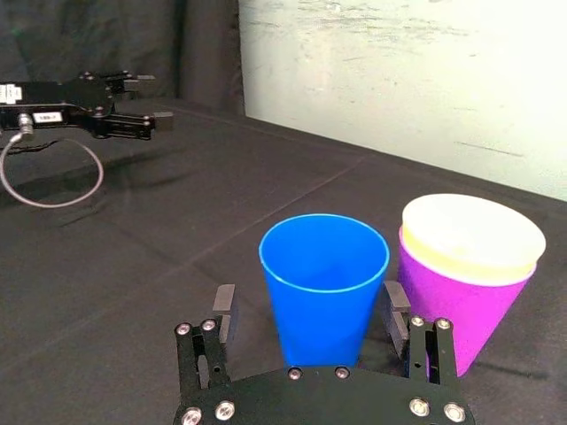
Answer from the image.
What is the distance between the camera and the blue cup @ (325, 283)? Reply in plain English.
Estimated at 219 mm.
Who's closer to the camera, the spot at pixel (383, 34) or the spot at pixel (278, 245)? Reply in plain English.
The spot at pixel (278, 245) is the nearer one.
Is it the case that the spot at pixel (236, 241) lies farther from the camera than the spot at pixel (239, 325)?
Yes.
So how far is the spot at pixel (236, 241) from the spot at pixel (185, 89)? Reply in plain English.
approx 696 mm
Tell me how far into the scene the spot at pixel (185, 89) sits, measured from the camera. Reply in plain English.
About 884 mm.
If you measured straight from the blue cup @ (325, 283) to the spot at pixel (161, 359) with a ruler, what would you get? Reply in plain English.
It's about 111 mm.
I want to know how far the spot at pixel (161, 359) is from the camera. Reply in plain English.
That's 213 mm.
